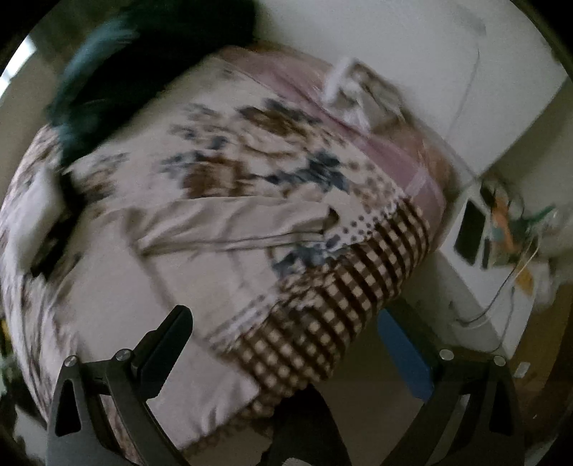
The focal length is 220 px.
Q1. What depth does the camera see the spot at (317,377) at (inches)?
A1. 9.0 inches

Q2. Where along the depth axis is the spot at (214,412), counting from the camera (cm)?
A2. 20.1 centimetres

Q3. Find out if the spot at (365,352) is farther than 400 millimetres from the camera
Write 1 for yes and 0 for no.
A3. 1

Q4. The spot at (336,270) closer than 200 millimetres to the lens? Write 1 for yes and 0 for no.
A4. 0

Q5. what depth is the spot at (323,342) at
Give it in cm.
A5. 23.7 centimetres

